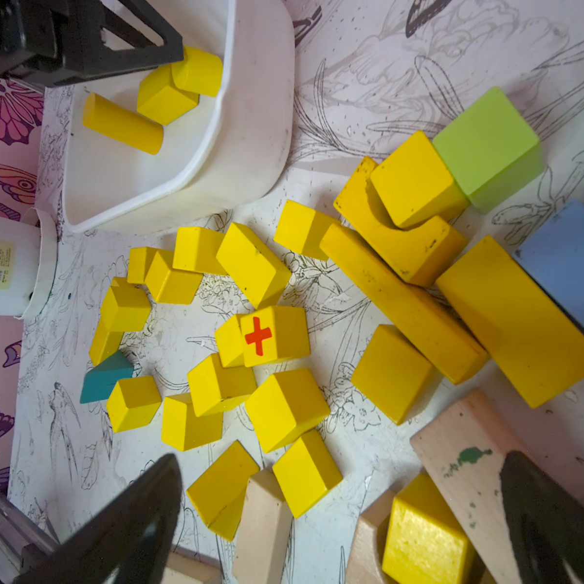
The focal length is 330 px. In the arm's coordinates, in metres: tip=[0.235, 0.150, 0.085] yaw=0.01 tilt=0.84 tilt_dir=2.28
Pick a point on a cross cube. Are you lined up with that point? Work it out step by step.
Cross cube: pixel (273, 336)
Spot straight below the gripper: (412, 434)
Error right in the image ≈ -0.081 m
Error up in the image ≈ 0.037 m
Image right, in the arm's axes = (cos(yaw), sin(yaw)) = (cos(0.01), sin(0.01)) = (1.000, 0.010)
Image up, in the arm's axes = (-sin(yaw), cos(yaw)) = (-0.010, 1.000)
Move = error right · image right + error up · image up = -0.081 · (1.000, 0.010) + 0.037 · (-0.010, 1.000) = (-0.081, 0.036) m
Goal = tip + move = (0.235, 0.150) + (-0.081, 0.036) = (0.154, 0.186) m
Length of the move = √((-0.081)² + 0.036²) = 0.089 m
Lined up (within 0.02 m)? 0.089 ≥ 0.02, so no
